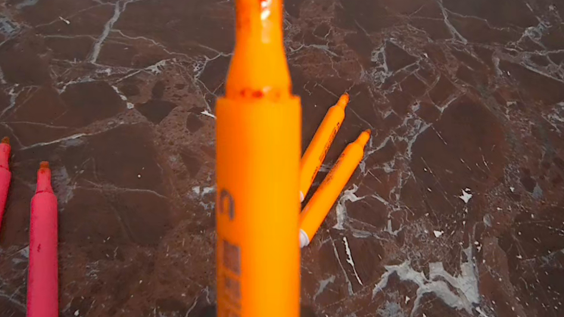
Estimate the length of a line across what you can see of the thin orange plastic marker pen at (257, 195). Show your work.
Actual size ≈ 1.3 cm
Opposite edges: (217, 195), (296, 195)
Size in the image = 296 − 217 = 79 px
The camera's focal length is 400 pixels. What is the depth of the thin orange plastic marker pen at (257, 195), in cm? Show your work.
Distance = focal length × actual size ÷ size in the image = 400 × 1.3 ÷ 79 = 6.6 cm
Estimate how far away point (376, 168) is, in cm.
34.0
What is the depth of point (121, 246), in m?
0.26
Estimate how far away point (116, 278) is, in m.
0.25
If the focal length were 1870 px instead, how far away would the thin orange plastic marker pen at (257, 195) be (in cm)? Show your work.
Distance = focal length × actual size ÷ size in the image = 1870 × 1.3 ÷ 79 = 30.8 cm
